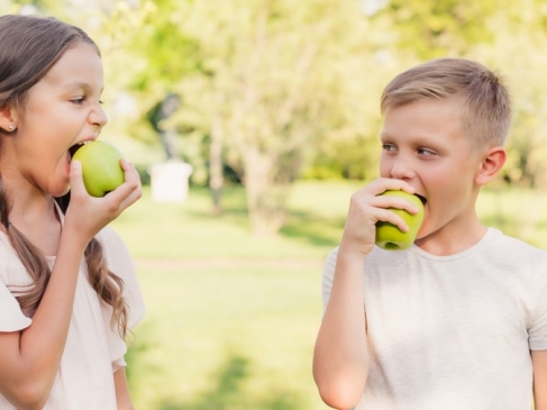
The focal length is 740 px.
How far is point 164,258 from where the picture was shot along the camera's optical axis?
13.3m

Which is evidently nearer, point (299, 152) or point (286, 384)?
point (286, 384)

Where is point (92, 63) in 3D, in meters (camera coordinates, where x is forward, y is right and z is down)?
(2.14, -0.53, -0.41)

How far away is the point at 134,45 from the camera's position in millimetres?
30381

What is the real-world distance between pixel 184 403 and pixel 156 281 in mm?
5562

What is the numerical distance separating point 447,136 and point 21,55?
1.25 meters

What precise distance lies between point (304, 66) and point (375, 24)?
230 cm

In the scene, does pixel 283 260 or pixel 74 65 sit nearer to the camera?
pixel 74 65

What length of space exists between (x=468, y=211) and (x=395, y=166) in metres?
0.32

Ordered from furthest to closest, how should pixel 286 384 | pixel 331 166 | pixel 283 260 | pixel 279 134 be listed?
pixel 331 166 → pixel 279 134 → pixel 283 260 → pixel 286 384

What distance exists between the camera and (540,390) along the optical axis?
2163mm

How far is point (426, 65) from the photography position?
231 cm

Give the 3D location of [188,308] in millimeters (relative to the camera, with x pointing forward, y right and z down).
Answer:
(8884, -1035, 1252)

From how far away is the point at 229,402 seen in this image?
541cm

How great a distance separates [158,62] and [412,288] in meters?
32.1

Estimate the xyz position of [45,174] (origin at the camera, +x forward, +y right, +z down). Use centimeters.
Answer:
(209, -66, -9)

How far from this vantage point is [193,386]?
5.79 m

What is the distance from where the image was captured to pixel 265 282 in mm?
10956

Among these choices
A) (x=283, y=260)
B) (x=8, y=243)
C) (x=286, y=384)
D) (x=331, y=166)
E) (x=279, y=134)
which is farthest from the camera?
(x=331, y=166)

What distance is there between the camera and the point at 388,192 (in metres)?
2.16

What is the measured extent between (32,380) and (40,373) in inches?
1.1

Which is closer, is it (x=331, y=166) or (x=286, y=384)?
(x=286, y=384)

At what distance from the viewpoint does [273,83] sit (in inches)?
640
